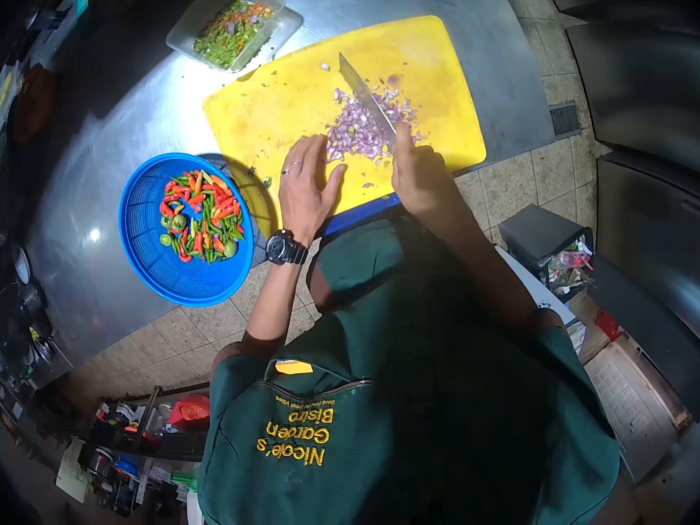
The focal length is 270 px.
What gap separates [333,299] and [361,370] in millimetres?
201

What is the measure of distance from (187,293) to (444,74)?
0.612 metres

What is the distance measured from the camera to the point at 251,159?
1.354 feet

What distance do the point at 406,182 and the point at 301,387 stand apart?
0.257 meters

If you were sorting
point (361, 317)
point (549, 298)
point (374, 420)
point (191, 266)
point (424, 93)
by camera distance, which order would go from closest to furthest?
point (374, 420), point (361, 317), point (424, 93), point (191, 266), point (549, 298)

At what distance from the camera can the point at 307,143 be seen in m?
0.383

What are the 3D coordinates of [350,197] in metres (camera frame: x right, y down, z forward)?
(0.001, -0.113, 0.458)

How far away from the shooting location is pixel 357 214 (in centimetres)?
47.6

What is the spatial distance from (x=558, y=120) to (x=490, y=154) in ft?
4.458

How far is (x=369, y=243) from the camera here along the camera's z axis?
433 millimetres

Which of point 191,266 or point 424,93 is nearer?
point 424,93

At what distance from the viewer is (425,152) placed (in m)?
0.300

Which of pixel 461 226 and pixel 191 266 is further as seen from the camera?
pixel 191 266

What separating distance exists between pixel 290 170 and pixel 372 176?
0.141 metres

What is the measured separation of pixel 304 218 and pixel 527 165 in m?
1.451

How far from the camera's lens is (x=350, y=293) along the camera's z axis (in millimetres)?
406

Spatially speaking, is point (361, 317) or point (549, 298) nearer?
point (361, 317)

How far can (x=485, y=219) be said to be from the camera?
4.493 feet

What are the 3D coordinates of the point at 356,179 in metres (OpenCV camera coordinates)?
(0.010, -0.143, 0.445)

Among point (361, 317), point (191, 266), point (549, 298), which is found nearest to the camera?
point (361, 317)

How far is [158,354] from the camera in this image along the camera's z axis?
1666 millimetres

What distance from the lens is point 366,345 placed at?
24.4 cm

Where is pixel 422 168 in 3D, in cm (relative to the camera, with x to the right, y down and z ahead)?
(8.5, -11.1, 29.6)
